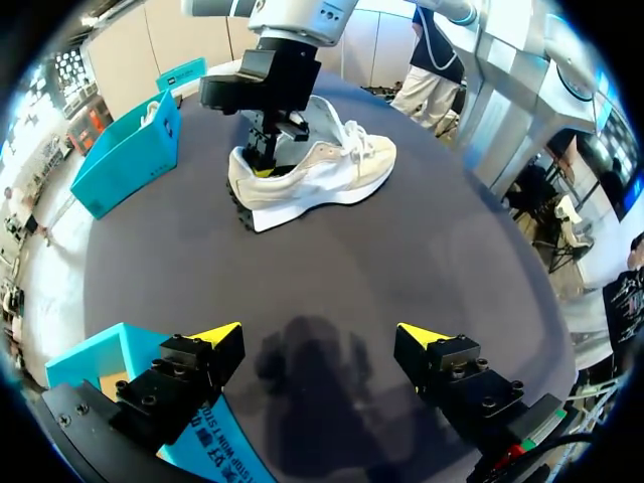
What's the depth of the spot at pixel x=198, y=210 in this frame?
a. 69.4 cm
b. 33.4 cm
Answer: b
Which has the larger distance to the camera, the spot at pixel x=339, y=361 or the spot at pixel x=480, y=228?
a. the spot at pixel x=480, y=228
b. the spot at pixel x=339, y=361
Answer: a
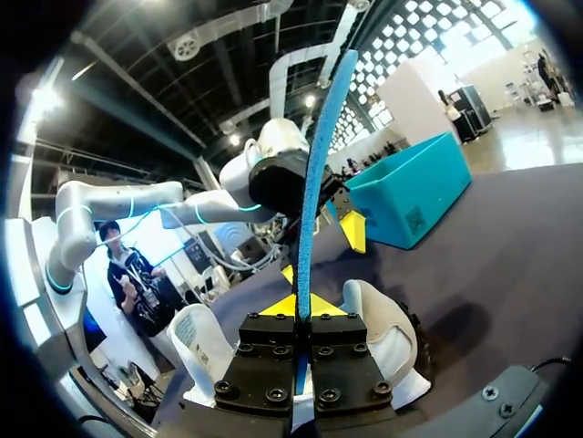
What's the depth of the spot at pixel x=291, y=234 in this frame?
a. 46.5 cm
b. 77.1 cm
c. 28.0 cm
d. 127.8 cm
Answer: c
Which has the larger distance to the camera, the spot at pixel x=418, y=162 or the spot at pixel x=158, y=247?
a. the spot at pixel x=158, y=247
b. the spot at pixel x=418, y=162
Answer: a
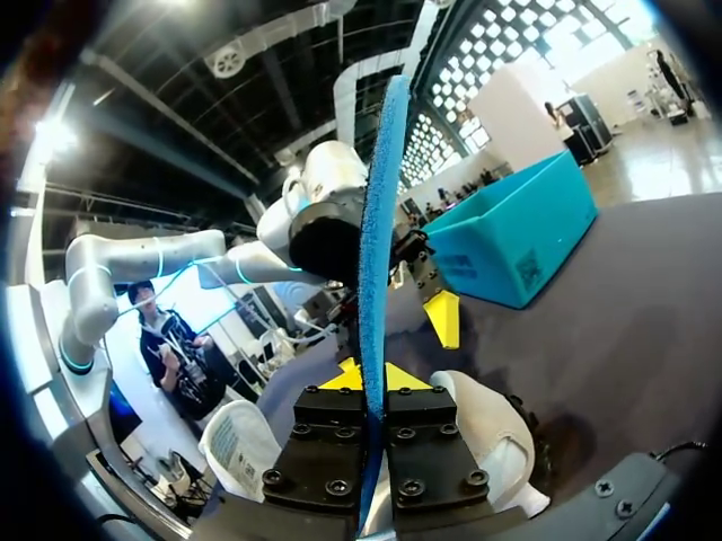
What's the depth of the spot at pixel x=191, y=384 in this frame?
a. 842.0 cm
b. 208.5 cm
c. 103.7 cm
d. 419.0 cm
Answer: c
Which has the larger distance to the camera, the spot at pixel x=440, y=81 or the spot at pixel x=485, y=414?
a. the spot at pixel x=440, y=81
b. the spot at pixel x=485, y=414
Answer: a
